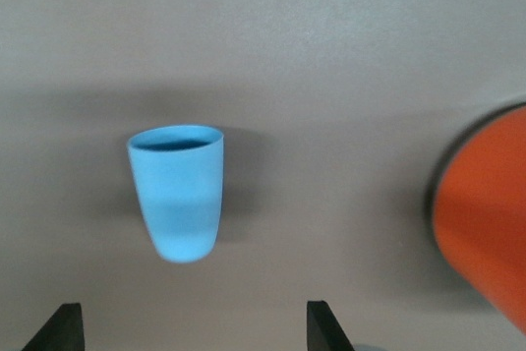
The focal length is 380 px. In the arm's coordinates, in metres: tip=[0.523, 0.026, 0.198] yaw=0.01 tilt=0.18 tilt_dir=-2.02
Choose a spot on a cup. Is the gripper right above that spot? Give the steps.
Cup: at (175, 159)
Where the gripper would land: (220, 192)
Gap right in the picture ≈ -0.030 m
Gap up in the picture ≈ 0.035 m
Picture right, in the arm's axes = (cos(yaw), sin(yaw)) = (cos(0.01), sin(0.01)) = (1.000, 0.010)
Picture up, in the arm's axes = (-sin(yaw), cos(yaw)) = (-0.010, 1.000)
Move = gap right * picture right + gap up * picture up = -0.030 * (1.000, 0.010) + 0.035 * (-0.010, 1.000) = (-0.030, 0.035) m
New position = tip + move = (0.523, 0.026) + (-0.030, 0.035) = (0.493, 0.061) m
Distance to move = sqrt((-0.030)^2 + 0.035^2) = 0.046 m
Lined up (within 0.02 m)? 0.046 >= 0.02, so no
